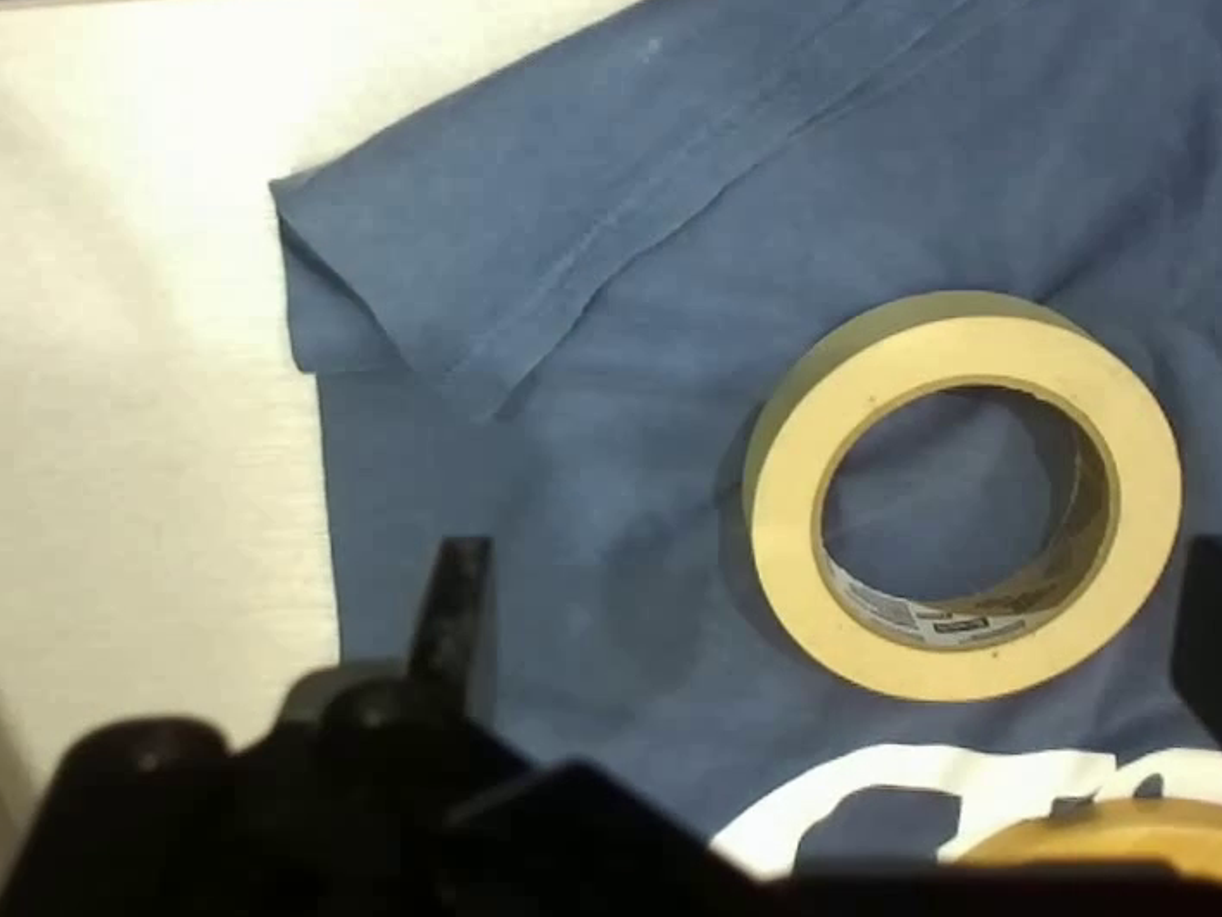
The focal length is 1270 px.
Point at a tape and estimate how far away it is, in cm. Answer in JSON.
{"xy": [967, 648], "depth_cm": 35.7}
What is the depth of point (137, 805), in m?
0.101
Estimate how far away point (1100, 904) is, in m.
0.092
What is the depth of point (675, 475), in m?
0.366
